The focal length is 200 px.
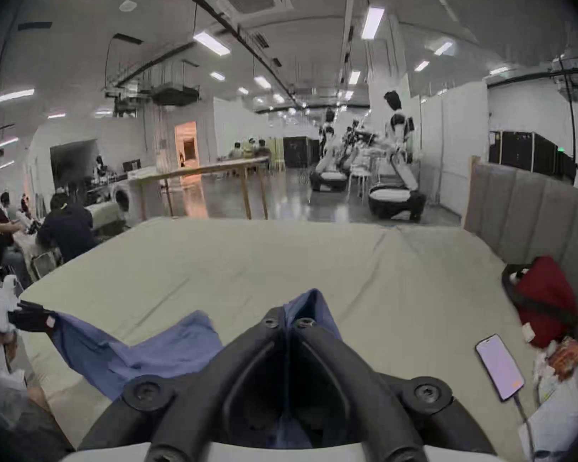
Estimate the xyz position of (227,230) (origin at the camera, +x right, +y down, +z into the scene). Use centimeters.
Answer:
(-30.5, 0.0, 97.2)

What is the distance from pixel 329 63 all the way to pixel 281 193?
676.3 cm

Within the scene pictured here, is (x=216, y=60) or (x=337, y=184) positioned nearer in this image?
(x=337, y=184)

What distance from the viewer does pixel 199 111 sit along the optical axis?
600.7 cm

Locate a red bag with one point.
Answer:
(546, 299)

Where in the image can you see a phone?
(501, 367)

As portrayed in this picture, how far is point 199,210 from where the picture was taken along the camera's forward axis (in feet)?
11.091

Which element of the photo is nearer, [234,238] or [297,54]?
[234,238]

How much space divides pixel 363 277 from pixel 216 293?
427mm

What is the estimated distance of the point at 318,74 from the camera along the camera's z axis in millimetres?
6728

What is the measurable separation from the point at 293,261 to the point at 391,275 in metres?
0.321

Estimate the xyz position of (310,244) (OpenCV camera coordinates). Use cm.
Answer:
(8.4, 5.4, 78.9)

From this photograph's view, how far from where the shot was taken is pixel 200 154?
6693 mm

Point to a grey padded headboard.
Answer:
(537, 210)

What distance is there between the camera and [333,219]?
244.7cm

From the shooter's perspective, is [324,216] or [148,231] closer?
[148,231]

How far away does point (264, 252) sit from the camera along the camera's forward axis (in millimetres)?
740

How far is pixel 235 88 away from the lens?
22.432ft

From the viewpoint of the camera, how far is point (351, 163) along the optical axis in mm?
4575

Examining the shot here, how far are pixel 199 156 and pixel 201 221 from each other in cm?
685.3
